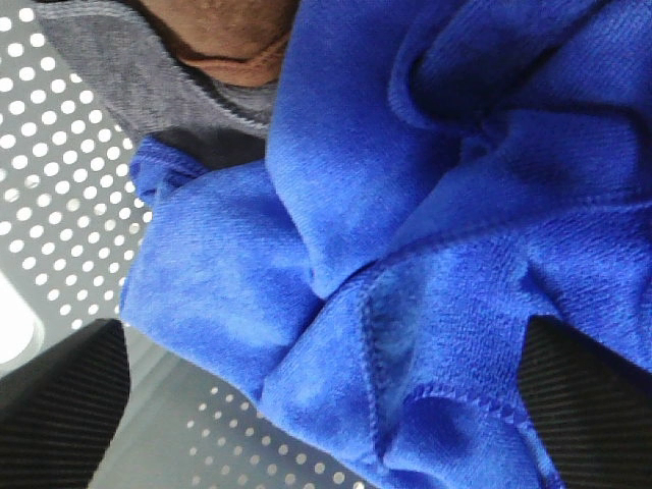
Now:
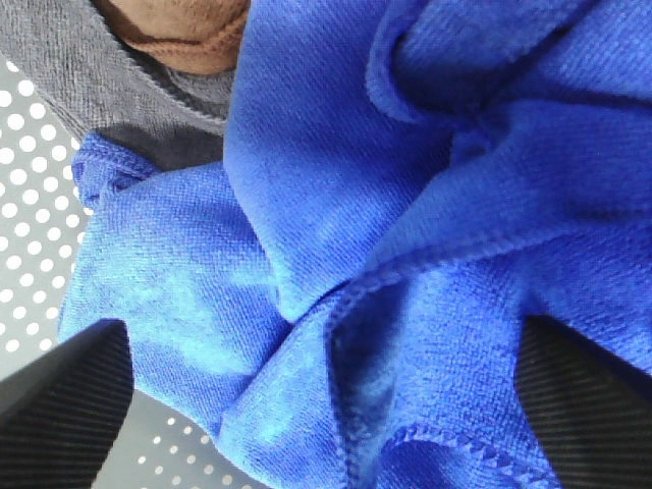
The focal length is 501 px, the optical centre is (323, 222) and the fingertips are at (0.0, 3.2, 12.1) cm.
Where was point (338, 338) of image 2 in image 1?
[367, 306]
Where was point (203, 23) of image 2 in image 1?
[249, 45]
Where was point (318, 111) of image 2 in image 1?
[347, 119]
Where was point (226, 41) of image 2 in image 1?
[268, 59]
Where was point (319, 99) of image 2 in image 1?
[348, 109]
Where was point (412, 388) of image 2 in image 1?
[428, 352]
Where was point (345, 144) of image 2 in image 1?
[370, 146]
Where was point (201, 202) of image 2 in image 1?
[245, 196]
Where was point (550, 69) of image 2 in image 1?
[541, 83]
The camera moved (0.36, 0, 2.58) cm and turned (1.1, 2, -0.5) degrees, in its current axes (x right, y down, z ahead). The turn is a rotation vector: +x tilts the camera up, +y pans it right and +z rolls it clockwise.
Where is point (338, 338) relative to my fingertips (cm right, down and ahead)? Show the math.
In image 1: (367, 306)
Lens distortion: small
Corrected for the turn = (367, 306) rotated by (-1.1, -2, 0.5) degrees = (349, 316)
Disparity in y = 316 − 338 = -22 px
Pixels from centre = 316 − 222 = 94 px
Depth = (focal length × move down − pixels from centre × move ahead) / disparity = (501 × 0 − 94 × 2.58) / (-22) = (0 − 242.52) / (-22) = -242.52 / (-22) = 11.0 cm
Right of the camera = (x − centre x) × depth / focal length = (338 − 323) × 11.0 / 501 = 0.3 cm
Down from the camera = (y − centre y) × depth / focal length = (338 − 222) × 11.0 / 501 = 2.5 cm
From the fingertips = (right, down, depth) − fingertips = (0.3, 2.5, 11.0) − (0.0, 3.2, 12.1) = (0.3, -0.7, -1.1) cm
Between the fingers? yes
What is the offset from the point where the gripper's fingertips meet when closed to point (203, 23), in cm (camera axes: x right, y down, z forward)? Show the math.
In image 1: (249, 45)
Lens distortion: small
Corrected for the turn = (249, 45) rotated by (-1.1, -2, 0.5) degrees = (233, 54)
Disparity in y = 54 − 23 = 31 px
Pixels from centre = 54 − 222 = -168 px
Depth = (focal length × move down − pixels from centre × move ahead) / disparity = (501 × 0 − (-168) × 2.58) / 31 = (0 − (-433.44)) / 31 = 433.44 / 31 = 14.0 cm
Right of the camera = (x − centre x) × depth / focal length = (203 − 323) × 14.0 / 501 = -3.4 cm
Down from the camera = (y − centre y) × depth / focal length = (23 − 222) × 14.0 / 501 = -5.6 cm
From the fingertips = (right, down, depth) − fingertips = (-3.4, -5.6, 14.0) − (0.0, 3.2, 12.1) = (-3.4, -8.8, 1.9) cm
Between the fingers? no
